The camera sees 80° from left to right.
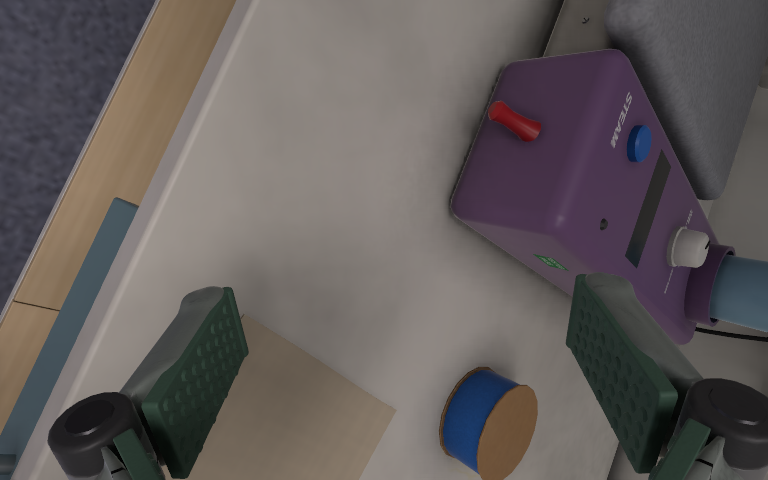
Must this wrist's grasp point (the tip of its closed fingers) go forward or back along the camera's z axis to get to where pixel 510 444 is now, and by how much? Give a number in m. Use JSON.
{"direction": "forward", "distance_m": 0.233}

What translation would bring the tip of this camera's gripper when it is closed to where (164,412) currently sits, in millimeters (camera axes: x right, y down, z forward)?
(-51, 15, -39)

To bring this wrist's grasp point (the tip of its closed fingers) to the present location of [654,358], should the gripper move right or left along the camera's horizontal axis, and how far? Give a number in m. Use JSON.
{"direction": "right", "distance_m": 0.051}

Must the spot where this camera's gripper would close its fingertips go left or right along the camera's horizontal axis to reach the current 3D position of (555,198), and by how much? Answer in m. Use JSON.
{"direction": "right", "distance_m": 0.094}

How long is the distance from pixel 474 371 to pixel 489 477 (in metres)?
0.080

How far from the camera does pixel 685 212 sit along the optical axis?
396 mm

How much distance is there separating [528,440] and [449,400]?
0.084m

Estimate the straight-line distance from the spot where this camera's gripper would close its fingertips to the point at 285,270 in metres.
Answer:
0.128

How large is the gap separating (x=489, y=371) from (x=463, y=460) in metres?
0.074

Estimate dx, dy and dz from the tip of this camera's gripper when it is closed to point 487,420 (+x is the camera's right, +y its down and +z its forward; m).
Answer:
(0.072, 0.113, 0.204)

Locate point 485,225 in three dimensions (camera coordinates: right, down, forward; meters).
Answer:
(0.068, -0.010, 0.307)

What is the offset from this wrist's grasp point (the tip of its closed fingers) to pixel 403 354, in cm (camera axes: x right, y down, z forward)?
(0.8, 6.0, 18.9)

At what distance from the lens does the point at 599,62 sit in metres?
0.275

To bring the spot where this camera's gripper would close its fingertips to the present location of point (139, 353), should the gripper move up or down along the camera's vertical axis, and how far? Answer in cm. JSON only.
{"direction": "down", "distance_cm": 3.0}

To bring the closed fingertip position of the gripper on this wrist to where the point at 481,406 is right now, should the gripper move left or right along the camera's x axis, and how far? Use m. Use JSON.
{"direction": "right", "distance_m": 0.070}

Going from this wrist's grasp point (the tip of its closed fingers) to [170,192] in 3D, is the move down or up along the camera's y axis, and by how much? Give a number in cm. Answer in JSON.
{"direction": "up", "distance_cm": 4.3}

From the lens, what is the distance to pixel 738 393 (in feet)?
0.276

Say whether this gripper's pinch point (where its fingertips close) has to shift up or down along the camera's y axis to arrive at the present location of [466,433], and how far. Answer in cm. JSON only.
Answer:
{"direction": "down", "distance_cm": 12.7}

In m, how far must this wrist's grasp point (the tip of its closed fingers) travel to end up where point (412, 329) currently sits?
0.195

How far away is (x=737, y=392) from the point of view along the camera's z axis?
0.084 meters
